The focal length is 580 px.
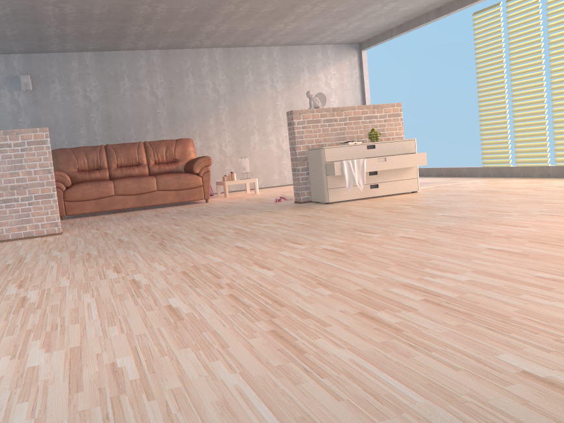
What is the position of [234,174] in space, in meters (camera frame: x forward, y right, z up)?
(9.07, -0.74, 0.58)

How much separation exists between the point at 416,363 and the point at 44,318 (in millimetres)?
1603

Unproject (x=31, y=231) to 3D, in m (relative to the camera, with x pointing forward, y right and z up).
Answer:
(5.63, -2.43, -0.20)

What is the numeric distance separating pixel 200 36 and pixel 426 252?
6.71m

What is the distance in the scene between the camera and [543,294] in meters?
2.07

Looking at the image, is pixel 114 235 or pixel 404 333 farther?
pixel 114 235

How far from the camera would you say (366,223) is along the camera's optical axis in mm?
4371

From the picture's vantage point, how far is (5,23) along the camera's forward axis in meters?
6.98

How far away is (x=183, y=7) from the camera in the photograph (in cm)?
704

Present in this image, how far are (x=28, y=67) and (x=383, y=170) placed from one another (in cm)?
583

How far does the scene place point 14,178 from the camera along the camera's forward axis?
555 centimetres

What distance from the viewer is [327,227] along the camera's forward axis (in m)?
4.36

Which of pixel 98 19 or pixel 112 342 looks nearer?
pixel 112 342

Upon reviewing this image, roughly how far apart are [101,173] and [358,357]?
23.6ft

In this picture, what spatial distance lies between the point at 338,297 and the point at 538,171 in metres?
5.57

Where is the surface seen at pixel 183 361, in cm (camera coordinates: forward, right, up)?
(174, -29, -45)

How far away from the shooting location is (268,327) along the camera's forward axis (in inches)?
78.6

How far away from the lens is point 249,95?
396 inches

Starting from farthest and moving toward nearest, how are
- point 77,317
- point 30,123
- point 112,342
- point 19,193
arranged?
point 30,123, point 19,193, point 77,317, point 112,342

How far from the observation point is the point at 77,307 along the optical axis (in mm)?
2557

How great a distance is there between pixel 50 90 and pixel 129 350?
8069mm

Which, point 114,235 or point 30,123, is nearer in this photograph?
point 114,235

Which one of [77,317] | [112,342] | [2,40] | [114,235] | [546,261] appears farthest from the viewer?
[2,40]
